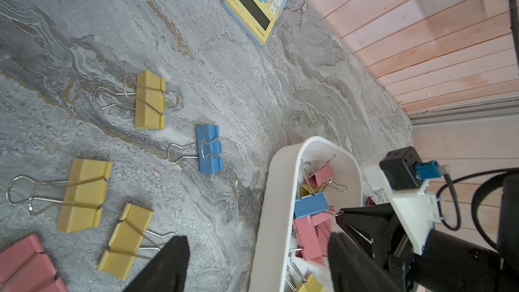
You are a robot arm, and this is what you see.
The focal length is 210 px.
By how much, and which way, is the yellow clip at pixel x=88, y=186 off to the side of the gripper? (in centimetres) Roughly is fine. 13 cm to the left.
The blue binder clip at pixel x=208, y=145, left or right of the fingertips, and how much? (in centimetres) Roughly is fine. 5 cm to the left.
What's the approach-axis offset to the yellow clip at pixel x=88, y=186 from the fingertips? (in centimetres) Roughly is fine. About 6 cm.
What's the along-axis gap between the gripper tips and the blue binder clip at pixel x=208, y=145? (in centimetres) Roughly is fine. About 13 cm.
